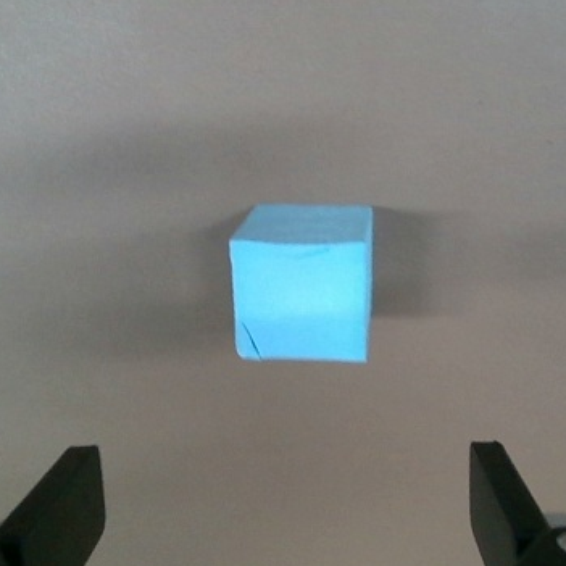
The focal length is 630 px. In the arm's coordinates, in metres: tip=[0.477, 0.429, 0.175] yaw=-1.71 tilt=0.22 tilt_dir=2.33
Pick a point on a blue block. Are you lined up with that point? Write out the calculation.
Blue block: at (300, 257)
Spot straight below the gripper: (336, 290)
Error right in the picture ≈ -0.015 m
Error up in the picture ≈ 0.015 m
Picture right, in the arm's axes = (cos(yaw), sin(yaw)) = (cos(-1.71), sin(-1.71)) = (-0.139, -0.990)
Picture up, in the arm's axes = (-sin(yaw), cos(yaw)) = (0.990, -0.139)
Move = error right × picture right + error up × picture up = -0.015 × (-0.139, -0.990) + 0.015 × (0.990, -0.139) = (0.017, 0.013) m
Target = tip + move = (0.477, 0.429) + (0.017, 0.013) = (0.494, 0.442) m
Distance to move = √(0.017² + 0.013²) = 0.021 m
Lined up (within 0.02 m)? 0.021 ≥ 0.02, so no
